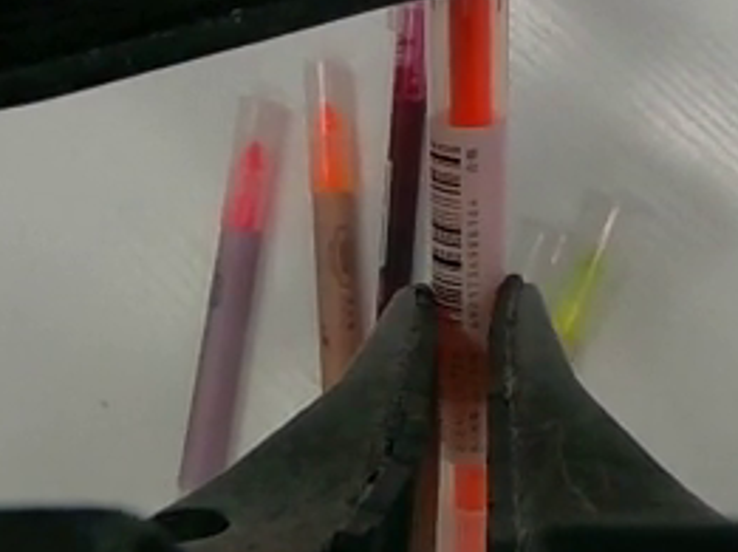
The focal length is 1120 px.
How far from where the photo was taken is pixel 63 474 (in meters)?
0.35

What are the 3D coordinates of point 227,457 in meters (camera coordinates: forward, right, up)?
(0.333, -0.039, -0.051)

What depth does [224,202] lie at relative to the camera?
1.099 ft

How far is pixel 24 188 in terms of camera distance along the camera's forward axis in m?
0.36

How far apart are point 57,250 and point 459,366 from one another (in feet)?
0.87

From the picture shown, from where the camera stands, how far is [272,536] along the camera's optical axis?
73 mm

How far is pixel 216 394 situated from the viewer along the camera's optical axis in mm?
331

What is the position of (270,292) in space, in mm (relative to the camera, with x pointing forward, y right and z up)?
(329, -27, -4)

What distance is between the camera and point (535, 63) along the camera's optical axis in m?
0.30

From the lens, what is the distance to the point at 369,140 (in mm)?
319

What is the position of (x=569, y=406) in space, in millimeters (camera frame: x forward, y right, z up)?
(99, 18, -11)

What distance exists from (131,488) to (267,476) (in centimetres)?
26.6

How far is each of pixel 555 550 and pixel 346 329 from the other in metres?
0.28

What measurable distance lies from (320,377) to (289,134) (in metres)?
0.07

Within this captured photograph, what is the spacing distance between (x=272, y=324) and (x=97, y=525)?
0.960 feet

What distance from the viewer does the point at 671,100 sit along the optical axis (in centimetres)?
28.8

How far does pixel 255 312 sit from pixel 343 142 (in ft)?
0.18

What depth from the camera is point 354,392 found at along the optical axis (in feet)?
0.35
